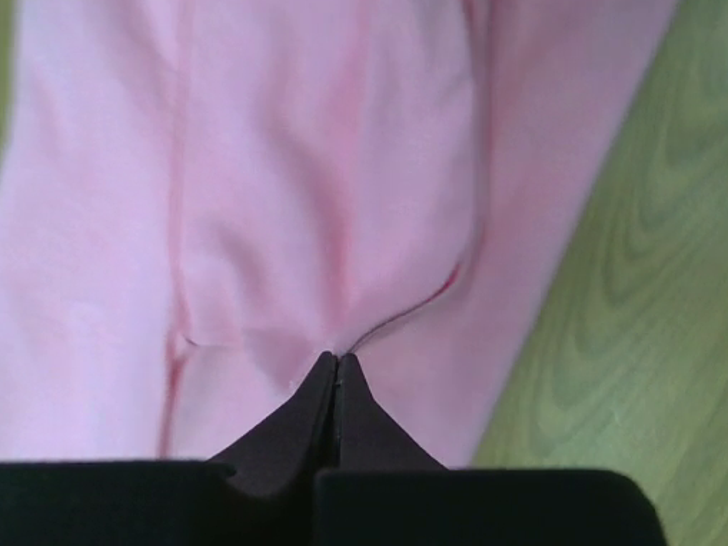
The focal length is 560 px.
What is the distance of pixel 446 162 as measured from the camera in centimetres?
17.0

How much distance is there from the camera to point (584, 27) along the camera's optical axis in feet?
0.551

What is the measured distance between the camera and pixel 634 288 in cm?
18.0

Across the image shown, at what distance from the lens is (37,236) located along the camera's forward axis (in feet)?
0.693

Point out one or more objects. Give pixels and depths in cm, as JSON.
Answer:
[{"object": "pinched pink cloth", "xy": [329, 229], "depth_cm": 18.6}]

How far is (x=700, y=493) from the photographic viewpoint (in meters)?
0.186

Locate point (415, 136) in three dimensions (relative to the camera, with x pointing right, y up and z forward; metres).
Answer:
(0.015, 0.041, 0.170)

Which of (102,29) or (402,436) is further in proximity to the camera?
(102,29)

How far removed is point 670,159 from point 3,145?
25.0 cm

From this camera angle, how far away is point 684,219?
17.3 cm

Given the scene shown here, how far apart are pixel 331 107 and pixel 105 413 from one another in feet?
0.491

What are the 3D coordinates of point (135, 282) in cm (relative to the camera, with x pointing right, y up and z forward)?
(-8.6, -0.4, 20.8)

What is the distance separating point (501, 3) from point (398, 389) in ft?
0.422

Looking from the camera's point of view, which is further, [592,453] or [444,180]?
[592,453]

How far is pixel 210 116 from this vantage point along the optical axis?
0.631ft

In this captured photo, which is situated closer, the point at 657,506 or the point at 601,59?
the point at 601,59

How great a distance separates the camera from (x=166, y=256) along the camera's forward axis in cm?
20.3

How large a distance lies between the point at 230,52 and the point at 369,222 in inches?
2.93
